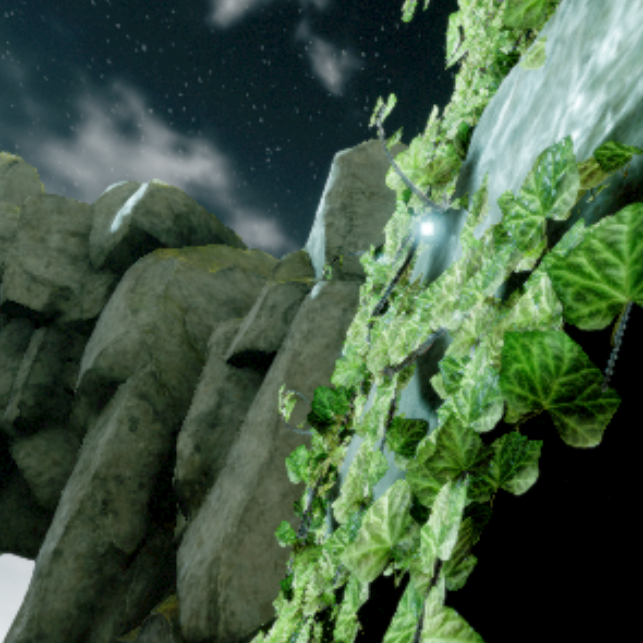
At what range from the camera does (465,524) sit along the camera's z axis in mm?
936

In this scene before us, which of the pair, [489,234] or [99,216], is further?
[99,216]

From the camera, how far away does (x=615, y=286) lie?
86 cm

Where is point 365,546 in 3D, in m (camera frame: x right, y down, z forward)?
(0.07, 0.36, 1.07)

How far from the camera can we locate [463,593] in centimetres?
259

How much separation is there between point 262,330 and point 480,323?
8.84 m

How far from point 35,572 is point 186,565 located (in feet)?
11.1

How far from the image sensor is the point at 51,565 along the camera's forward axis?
387 inches

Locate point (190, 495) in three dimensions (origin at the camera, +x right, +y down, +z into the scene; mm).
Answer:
(-1804, 2431, 9413)

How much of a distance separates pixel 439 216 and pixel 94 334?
38.5 ft

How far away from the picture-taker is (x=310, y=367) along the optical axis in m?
8.71

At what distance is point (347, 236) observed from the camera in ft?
36.0

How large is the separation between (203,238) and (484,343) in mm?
13948

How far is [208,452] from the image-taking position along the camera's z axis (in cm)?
955

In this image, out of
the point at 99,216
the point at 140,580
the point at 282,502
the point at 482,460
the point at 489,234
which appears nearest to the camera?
the point at 482,460

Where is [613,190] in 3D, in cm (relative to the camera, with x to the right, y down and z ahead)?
(50, -22, 124)

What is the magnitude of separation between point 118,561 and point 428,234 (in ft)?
30.6

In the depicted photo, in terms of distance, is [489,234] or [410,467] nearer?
[410,467]

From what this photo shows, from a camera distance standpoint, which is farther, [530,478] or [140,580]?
[140,580]

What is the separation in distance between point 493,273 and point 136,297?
454 inches

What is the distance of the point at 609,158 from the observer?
122cm

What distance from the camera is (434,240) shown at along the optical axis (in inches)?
83.2

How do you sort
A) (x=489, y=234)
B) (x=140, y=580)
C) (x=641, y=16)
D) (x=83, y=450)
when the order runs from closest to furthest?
1. (x=641, y=16)
2. (x=489, y=234)
3. (x=140, y=580)
4. (x=83, y=450)
